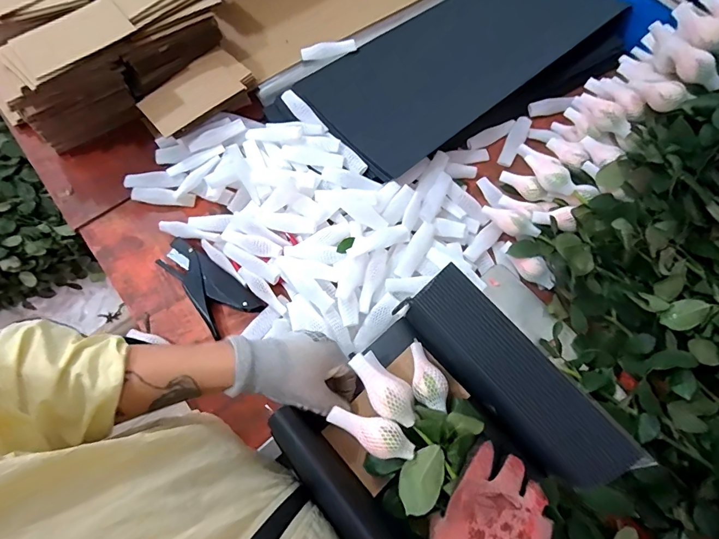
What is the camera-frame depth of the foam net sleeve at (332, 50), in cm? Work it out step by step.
Opposite edges: (300, 54), (357, 47)
Actual span parallel to the image plane ≈ 9.3 cm
Span in pixels = √((357 − 300)² + (54 − 47)²) = 57 px
Focal length ≈ 400 px
Depth = focal length × actual span ÷ span in pixels = 400 × 9.3 ÷ 57 = 65.3 cm
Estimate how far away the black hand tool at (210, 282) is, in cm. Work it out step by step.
Opposite edges: (158, 259), (220, 338)
Actual span parallel to the image plane ≈ 13.6 cm
Span in pixels = √((220 − 158)² + (338 − 259)²) = 100 px
Depth = focal length × actual span ÷ span in pixels = 400 × 13.6 ÷ 100 = 54.4 cm
